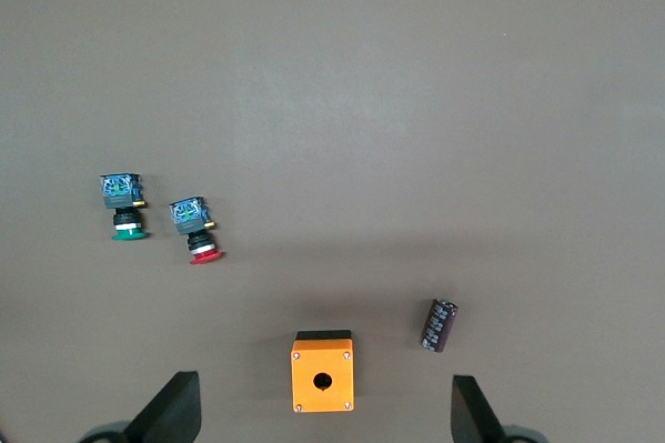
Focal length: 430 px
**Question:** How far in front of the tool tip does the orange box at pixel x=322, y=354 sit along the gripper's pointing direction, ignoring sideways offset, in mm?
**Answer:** 326

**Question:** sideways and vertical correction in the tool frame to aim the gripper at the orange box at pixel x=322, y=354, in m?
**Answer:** left by 0.028, then down by 0.125

